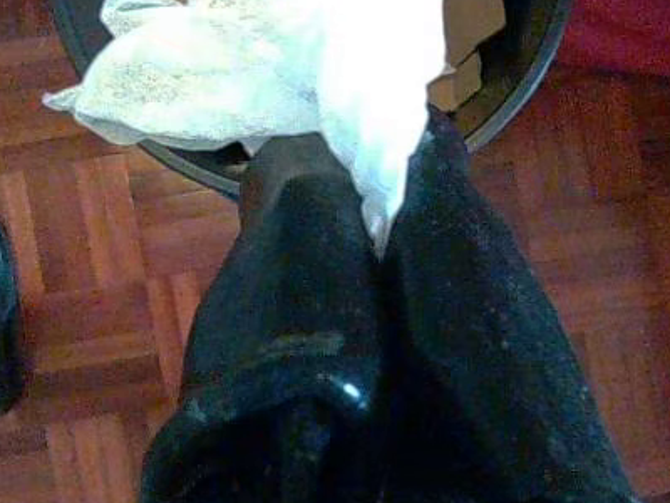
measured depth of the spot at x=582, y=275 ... 66cm.
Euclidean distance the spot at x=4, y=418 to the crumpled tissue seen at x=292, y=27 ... 70cm.
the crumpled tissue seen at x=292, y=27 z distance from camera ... 8cm.
